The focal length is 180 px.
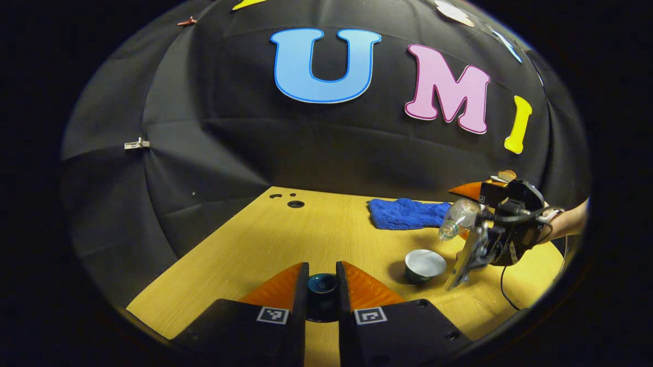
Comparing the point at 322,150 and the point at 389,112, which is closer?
the point at 389,112

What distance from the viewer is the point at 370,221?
486 mm

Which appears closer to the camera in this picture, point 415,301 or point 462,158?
point 415,301

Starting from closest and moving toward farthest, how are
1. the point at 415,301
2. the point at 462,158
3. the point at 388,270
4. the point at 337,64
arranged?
1. the point at 415,301
2. the point at 388,270
3. the point at 337,64
4. the point at 462,158

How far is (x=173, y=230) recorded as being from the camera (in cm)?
45.5

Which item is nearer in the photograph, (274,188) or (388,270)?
(388,270)

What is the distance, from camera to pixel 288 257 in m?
0.31

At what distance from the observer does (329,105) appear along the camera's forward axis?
472mm

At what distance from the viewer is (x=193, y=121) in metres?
0.46

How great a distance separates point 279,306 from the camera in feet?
0.22

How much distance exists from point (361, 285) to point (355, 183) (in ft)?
1.74

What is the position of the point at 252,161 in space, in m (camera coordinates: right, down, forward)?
(-0.268, -0.089, 0.597)

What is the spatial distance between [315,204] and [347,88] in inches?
16.69

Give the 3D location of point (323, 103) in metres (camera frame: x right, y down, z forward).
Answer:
(-0.006, -0.264, 0.465)

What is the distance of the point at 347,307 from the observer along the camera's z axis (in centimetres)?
6.8

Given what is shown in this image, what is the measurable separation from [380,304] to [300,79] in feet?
1.81

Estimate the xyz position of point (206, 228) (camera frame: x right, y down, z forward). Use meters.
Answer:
(-0.465, 0.202, 0.552)

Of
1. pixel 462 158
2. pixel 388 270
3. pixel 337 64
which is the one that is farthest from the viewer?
pixel 462 158

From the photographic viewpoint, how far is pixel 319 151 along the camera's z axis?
560 millimetres

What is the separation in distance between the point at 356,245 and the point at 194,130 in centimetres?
65.5

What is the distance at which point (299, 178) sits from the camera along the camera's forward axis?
63.1cm

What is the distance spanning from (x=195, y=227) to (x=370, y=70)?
2.813 ft

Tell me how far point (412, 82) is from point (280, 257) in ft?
2.06
